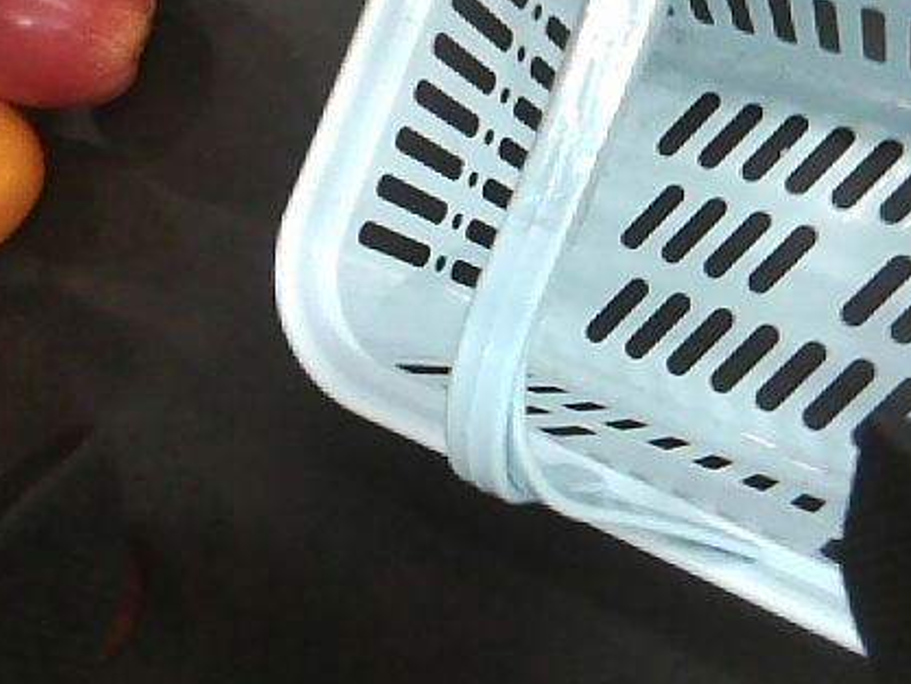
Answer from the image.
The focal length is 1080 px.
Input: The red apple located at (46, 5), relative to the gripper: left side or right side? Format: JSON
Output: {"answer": "left"}
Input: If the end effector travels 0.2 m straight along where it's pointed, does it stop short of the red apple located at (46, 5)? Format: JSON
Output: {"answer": true}
